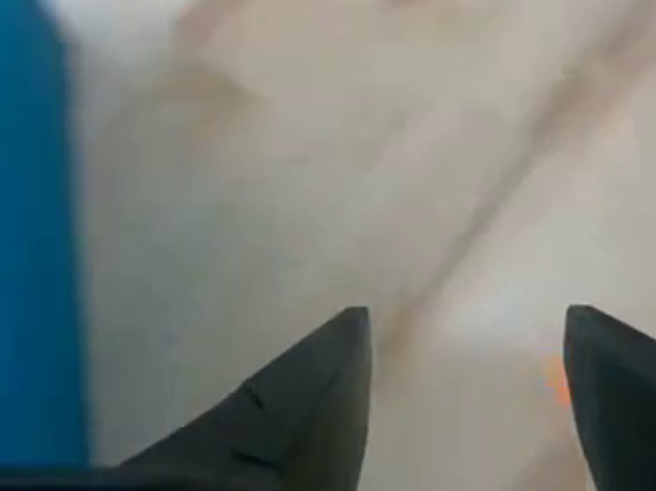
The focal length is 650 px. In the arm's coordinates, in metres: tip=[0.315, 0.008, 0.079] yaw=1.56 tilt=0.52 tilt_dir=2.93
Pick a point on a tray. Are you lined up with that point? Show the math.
Tray: at (19, 231)
Where the gripper would land: (416, 325)
Gap right in the picture ≈ -0.099 m
Gap up in the picture ≈ 0.023 m
Picture right, in the arm's axes = (cos(yaw), sin(yaw)) = (cos(1.56), sin(1.56)) = (0.011, 1.000)
Picture up, in the arm's axes = (-sin(yaw), cos(yaw)) = (-1.000, 0.011)
Move = gap right · picture right + gap up · picture up = -0.099 · (0.011, 1.000) + 0.023 · (-1.000, 0.011) = (-0.024, -0.099) m
New position = tip + move = (0.315, 0.008) + (-0.024, -0.099) = (0.291, -0.091) m
Length of the move = √((-0.024)² + (-0.099)²) = 0.102 m
Lined up (within 0.02 m)? 0.102 ≥ 0.02, so no
